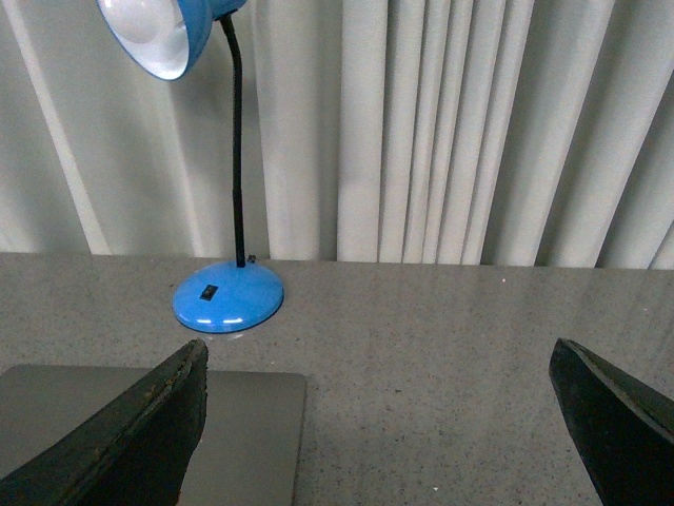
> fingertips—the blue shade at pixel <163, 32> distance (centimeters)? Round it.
38 cm away.
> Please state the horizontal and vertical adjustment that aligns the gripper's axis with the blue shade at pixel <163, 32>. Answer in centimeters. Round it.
It's 16 cm left and 6 cm up in the gripper's frame.
